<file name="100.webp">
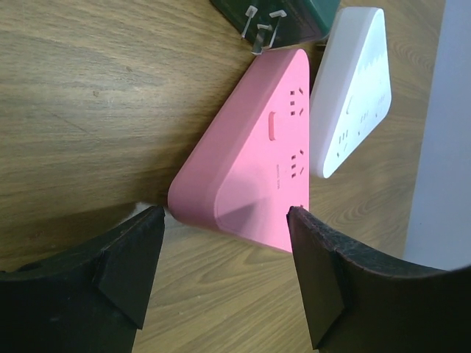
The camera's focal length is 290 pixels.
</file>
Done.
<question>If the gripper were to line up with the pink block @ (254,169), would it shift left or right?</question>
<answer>Right for the pink block @ (254,169).</answer>
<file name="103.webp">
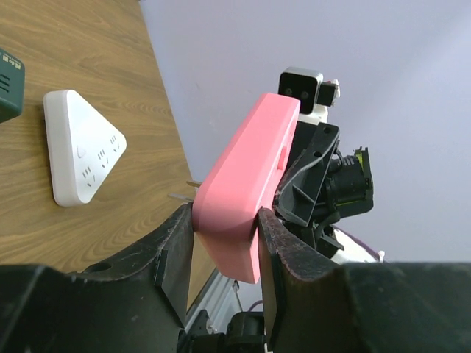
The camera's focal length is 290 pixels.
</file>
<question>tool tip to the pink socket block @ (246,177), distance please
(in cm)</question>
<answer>I'd put it at 2.1 cm.</answer>
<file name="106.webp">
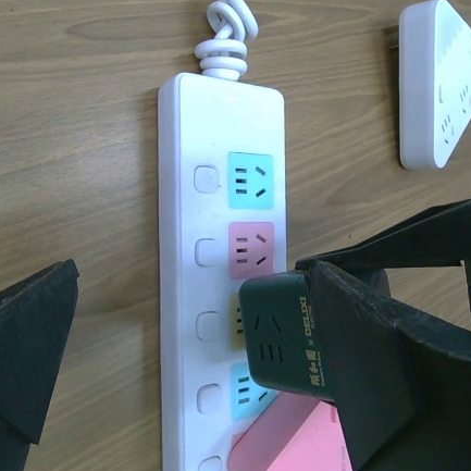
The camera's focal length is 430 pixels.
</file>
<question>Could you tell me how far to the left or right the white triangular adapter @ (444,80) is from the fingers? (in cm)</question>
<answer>I'd say 19.9 cm to the right.</answer>
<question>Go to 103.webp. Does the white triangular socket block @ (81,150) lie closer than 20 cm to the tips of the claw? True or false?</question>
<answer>false</answer>
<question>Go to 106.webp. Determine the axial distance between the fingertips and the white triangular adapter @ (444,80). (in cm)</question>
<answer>Around 22.6 cm to go.</answer>
